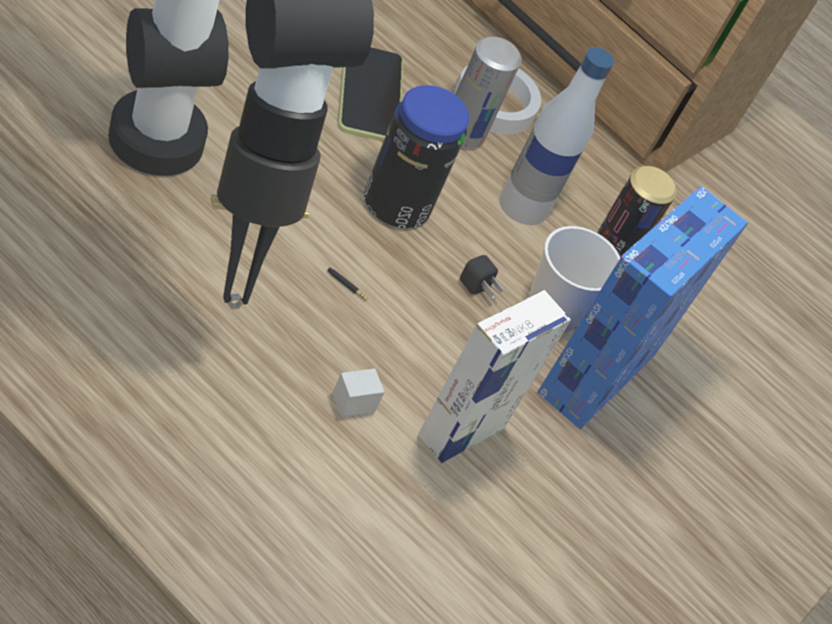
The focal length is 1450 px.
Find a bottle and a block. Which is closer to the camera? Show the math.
Bottle: at (555, 144), depth ≈ 154.4 cm
Block: at (357, 392), depth ≈ 138.3 cm
Comparison: 138.3 < 154.4
Closer to the camera: block
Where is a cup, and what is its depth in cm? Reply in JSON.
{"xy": [577, 265], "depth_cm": 156.0}
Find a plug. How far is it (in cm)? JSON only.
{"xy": [345, 283], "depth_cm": 150.2}
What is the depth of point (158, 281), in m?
1.440
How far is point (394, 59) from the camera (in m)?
1.735
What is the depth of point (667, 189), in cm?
154.0
